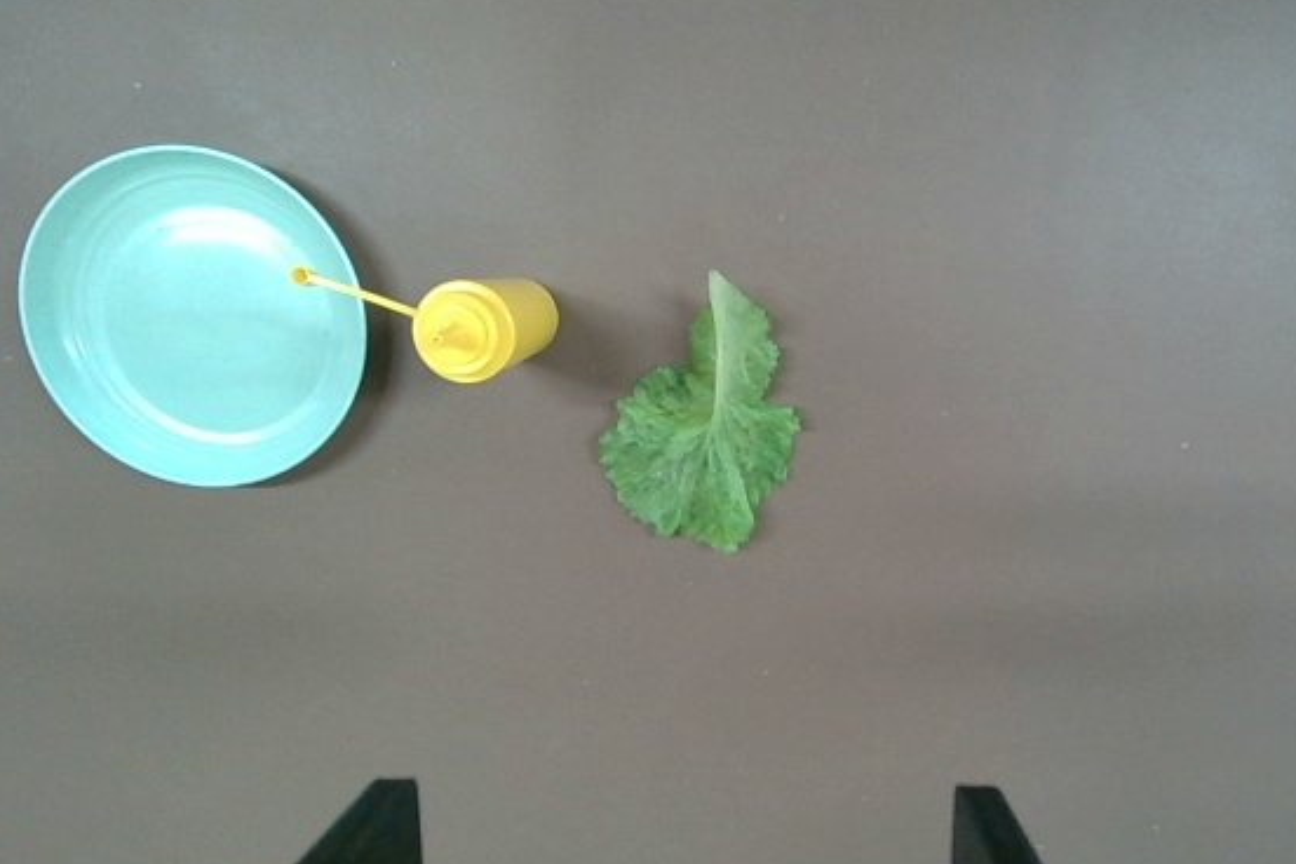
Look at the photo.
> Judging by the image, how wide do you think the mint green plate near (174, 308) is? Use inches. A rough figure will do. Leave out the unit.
8
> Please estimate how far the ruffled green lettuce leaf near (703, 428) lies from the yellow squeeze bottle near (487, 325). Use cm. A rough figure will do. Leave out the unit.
18
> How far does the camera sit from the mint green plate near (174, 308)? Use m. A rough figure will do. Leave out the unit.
0.55
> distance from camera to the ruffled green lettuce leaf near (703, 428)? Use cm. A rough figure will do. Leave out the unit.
56
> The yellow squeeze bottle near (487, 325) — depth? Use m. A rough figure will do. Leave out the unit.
0.42
